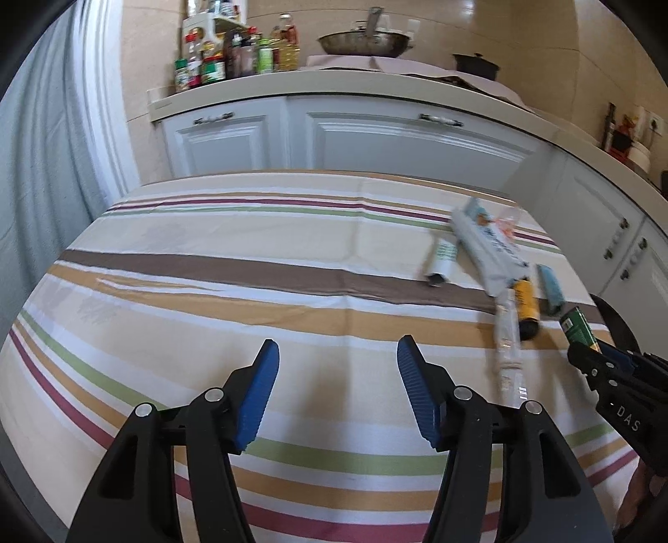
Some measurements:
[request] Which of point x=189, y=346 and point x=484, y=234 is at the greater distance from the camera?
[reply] Point x=484, y=234
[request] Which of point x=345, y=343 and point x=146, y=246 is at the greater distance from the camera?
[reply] Point x=146, y=246
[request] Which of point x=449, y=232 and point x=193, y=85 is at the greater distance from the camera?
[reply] Point x=193, y=85
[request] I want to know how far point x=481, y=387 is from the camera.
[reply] Approximately 13.8 centimeters
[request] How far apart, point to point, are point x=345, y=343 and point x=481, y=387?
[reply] Approximately 9.7 centimeters
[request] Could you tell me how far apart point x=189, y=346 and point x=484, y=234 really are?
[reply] Approximately 26.9 centimeters
